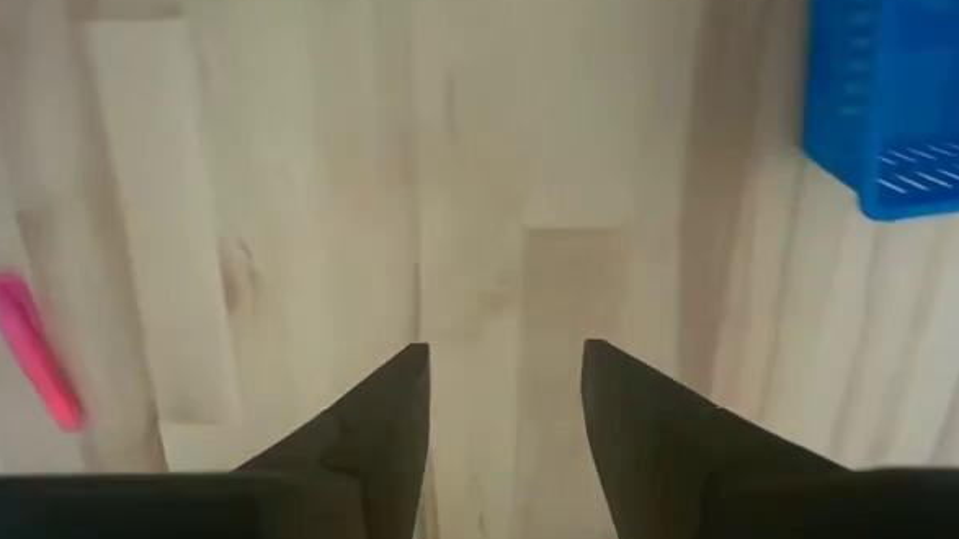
**Question:** How far to the side of the end effector does the pink marker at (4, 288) lie?
**Answer:** From here, 22.7 cm to the left.

**Question:** Is the gripper going to be short of the blue basket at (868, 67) even after moving 10 cm in the direction it points? (Y/N)
**Answer:** N

**Question:** Tell me whether the hand should shift up or down, as the wrist camera sees it, to point at the blue basket.
**Answer:** The answer is up.

**Question:** Is the gripper currently to the right of the blue basket, so that it must move left? (Y/N)
**Answer:** N

